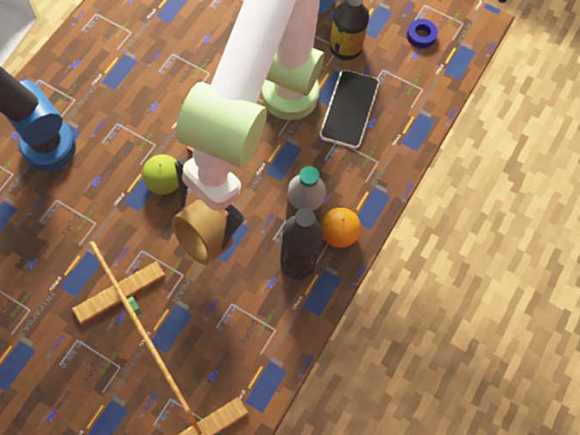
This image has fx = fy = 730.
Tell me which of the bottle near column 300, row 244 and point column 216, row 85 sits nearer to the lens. It looks like point column 216, row 85 is nearer.
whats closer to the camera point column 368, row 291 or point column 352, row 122 Pretty sure it's point column 352, row 122.
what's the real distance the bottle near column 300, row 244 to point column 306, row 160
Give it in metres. Best guess: 0.27 meters.
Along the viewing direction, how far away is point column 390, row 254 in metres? It's 2.07 meters away.
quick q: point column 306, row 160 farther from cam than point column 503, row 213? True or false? False.
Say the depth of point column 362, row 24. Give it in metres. About 1.35 meters from the camera.
